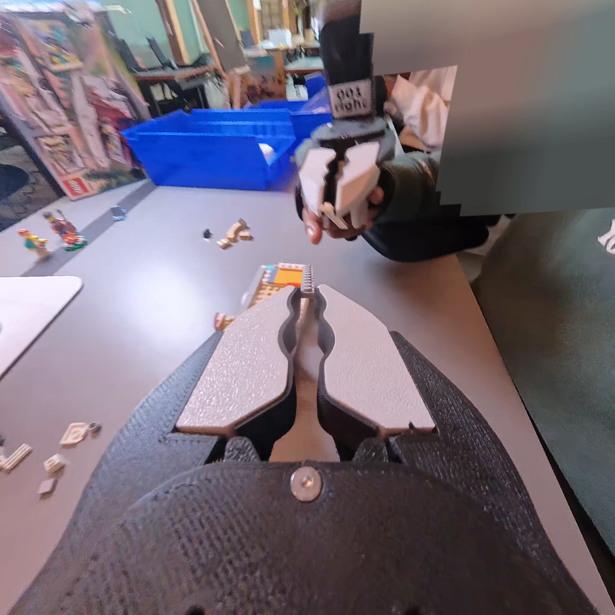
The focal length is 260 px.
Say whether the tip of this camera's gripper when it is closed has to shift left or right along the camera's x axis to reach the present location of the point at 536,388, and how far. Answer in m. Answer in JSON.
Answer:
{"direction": "right", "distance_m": 0.184}

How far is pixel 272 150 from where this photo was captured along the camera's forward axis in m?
0.62

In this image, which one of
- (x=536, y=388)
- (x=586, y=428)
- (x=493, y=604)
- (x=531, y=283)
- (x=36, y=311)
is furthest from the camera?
(x=36, y=311)

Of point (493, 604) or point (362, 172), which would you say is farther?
point (362, 172)

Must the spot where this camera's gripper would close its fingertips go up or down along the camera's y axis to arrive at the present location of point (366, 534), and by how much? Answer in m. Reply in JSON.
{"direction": "down", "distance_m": 0.048}

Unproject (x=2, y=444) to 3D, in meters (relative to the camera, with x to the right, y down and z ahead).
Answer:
(-0.248, 0.111, 0.210)

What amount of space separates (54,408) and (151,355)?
0.276 ft

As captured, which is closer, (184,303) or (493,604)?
(493,604)

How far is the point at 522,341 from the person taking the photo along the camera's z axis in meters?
0.23

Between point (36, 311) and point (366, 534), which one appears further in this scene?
point (36, 311)

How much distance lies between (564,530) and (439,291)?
0.22m

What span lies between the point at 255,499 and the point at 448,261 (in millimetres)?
375

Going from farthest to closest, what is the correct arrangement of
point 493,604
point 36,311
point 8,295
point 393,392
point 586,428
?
point 8,295 > point 36,311 > point 586,428 > point 393,392 > point 493,604

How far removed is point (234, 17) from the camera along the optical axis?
459.0 centimetres

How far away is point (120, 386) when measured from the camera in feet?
0.79

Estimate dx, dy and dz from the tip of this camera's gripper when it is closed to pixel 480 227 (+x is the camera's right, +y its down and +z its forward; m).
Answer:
(0.245, -0.103, 0.220)

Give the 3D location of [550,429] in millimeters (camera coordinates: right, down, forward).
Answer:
(180, 90, 191)

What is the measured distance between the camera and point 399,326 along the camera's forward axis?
0.28 m

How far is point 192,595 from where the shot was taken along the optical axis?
0.123 feet

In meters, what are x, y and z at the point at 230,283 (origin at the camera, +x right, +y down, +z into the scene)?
(-0.101, -0.032, 0.338)

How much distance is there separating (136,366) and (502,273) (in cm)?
39.3

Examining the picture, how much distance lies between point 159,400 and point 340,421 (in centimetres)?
4.9

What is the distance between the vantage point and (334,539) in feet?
0.14

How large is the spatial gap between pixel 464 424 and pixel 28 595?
0.288 ft

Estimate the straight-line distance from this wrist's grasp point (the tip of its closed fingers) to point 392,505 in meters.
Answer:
0.11

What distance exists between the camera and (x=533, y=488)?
0.18m

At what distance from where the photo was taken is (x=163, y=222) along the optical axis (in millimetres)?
458
